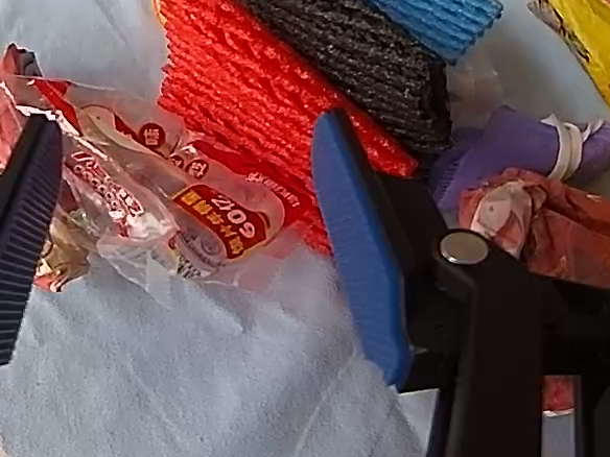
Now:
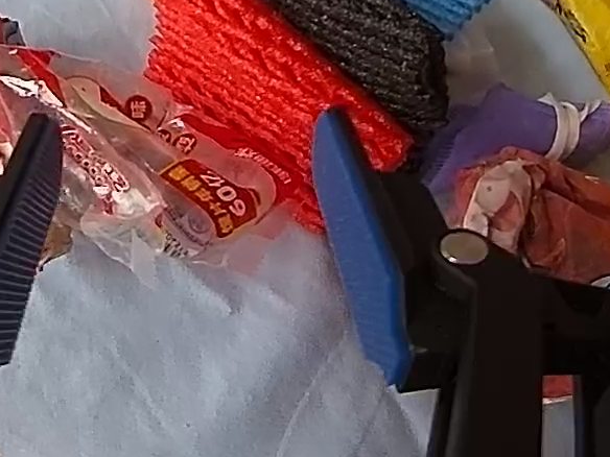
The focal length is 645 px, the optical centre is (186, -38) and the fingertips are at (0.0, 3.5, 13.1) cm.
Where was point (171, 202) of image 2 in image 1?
[183, 225]
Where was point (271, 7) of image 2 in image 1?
[278, 37]
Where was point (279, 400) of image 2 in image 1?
[290, 414]
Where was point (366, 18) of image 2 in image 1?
[369, 47]
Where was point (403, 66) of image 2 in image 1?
[406, 92]
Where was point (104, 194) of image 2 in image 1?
[120, 218]
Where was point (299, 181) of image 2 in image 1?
[307, 203]
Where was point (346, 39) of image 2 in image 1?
[351, 67]
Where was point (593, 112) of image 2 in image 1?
[596, 131]
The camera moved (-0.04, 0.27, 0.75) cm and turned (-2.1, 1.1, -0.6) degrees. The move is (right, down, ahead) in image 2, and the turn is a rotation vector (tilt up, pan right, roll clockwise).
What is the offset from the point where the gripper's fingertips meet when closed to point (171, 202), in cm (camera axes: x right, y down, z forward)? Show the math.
In image 1: (183, 225)
Lens distortion: too large to triangulate
Estimated depth ≈ 14.3 cm
Right of the camera ≈ -0.4 cm
Down from the camera ≈ 5.6 cm
Offset = (right, down, depth) - fingertips = (-0.4, 5.6, 14.3) - (0.0, 3.5, 13.1) = (-0.4, 2.1, 1.2) cm
Between the fingers? no
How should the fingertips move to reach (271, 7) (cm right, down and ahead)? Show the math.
In image 1: (278, 37)
Lens distortion: small
With the camera's turn undone = (278, 37) rotated by (2.1, -1.1, 0.6) degrees = (264, 14)
Shift in x = 264 - 271 = -7 px, too small to triangulate
Estimated depth ≈ 18.8 cm
Right of the camera = (x - centre x) · depth / focal length = (271 - 186) · 18.8 / 645 = 2.5 cm
Down from the camera = (y - centre y) · depth / focal length = (7 - (-38)) · 18.8 / 645 = 1.3 cm
Offset = (right, down, depth) - fingertips = (2.5, 1.3, 18.8) - (0.0, 3.5, 13.1) = (2.5, -2.2, 5.7) cm
Between the fingers? no
